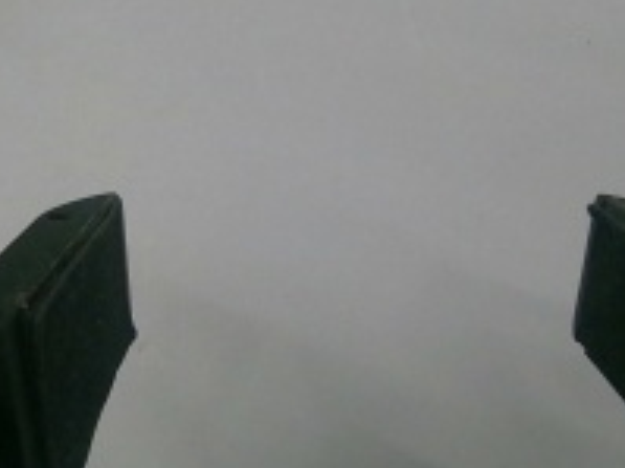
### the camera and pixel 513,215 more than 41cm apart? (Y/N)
N

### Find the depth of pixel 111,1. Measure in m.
approx. 0.245m

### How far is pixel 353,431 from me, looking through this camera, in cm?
approx. 13.4cm

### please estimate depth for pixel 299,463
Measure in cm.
approx. 13.1cm

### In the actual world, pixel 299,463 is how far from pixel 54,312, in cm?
approx. 7.1cm

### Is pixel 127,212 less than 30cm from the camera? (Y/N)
Y

